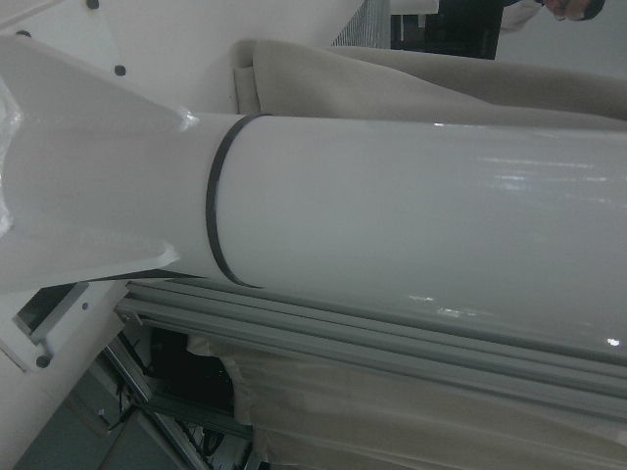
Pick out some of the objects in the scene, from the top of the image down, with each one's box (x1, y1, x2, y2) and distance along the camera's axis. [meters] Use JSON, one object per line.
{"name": "beige fabric", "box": [253, 41, 627, 130], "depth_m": 0.611}
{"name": "aluminum profile frame", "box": [117, 281, 627, 423], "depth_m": 0.346}

